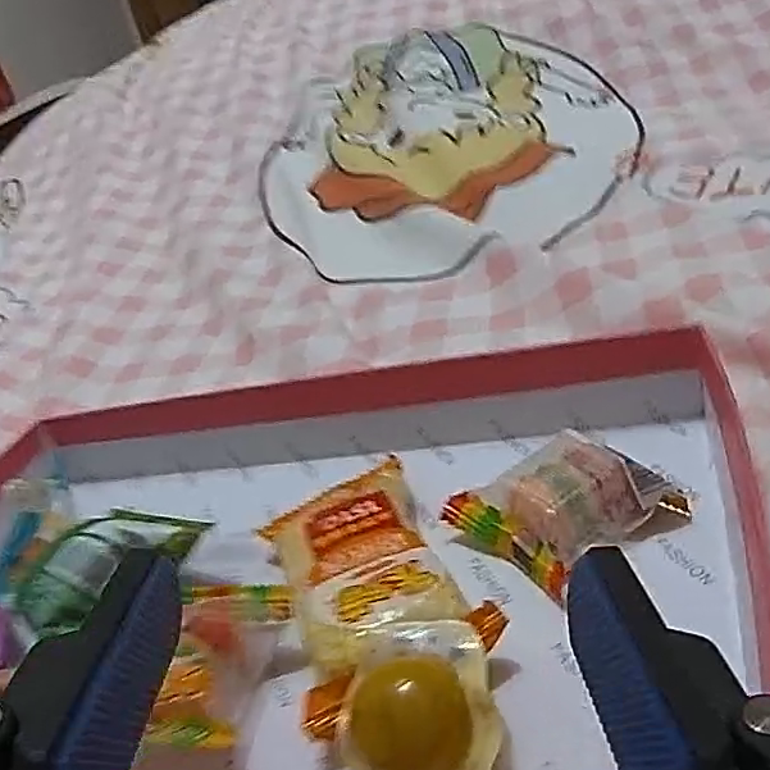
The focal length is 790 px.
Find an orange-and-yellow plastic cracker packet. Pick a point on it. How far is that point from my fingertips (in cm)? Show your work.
Where the fingertips would meet: pixel (386, 575), depth ≈ 12.9 cm
Orange-and-yellow plastic cracker packet: pixel (359, 564), depth ≈ 19.9 cm
Forward = object depth - fingertip depth = 19.9 - 12.9 = 7.0 cm
Right of the fingertips ≈ -0.6 cm
Down from the fingertips ≈ 1.7 cm
Straight-line distance = √(forward² + right² + down²) = √(7.0² + (-0.6)² + 1.7²) = 7.2 cm
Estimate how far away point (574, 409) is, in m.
0.260
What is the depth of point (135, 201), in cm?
58.8
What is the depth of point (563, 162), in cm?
45.8
